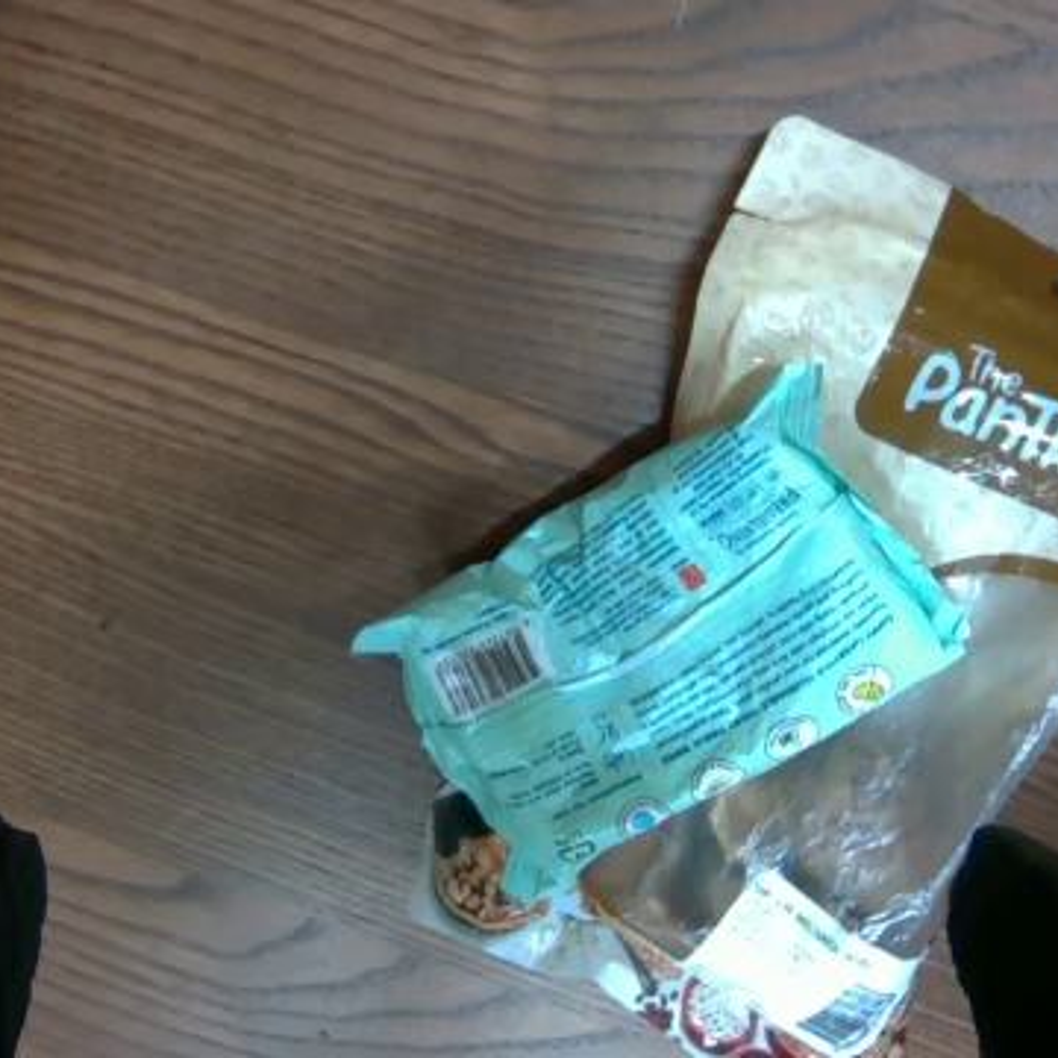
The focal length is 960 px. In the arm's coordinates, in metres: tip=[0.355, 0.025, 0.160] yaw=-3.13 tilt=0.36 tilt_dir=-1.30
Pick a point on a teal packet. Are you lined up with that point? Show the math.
Teal packet: at (706, 615)
Going straight down, the gripper lands at: (534, 611)
Error right in the picture: about 0.039 m
Error up in the picture: about 0.002 m
Picture right, in the arm's axes = (cos(yaw), sin(yaw)) = (cos(-3.13), sin(-3.13)) = (-1.000, -0.012)
Picture up, in the arm's axes = (-sin(yaw), cos(yaw)) = (0.012, -1.000)
Move = error right * picture right + error up * picture up = 0.039 * (-1.000, -0.012) + 0.002 * (0.012, -1.000) = (-0.039, -0.002) m
New position = tip + move = (0.355, 0.025) + (-0.039, -0.002) = (0.316, 0.023) m
Length of the move = sqrt((-0.039)^2 + (-0.002)^2) = 0.039 m
Lined up (within 0.02 m)? 0.039 >= 0.02, so no
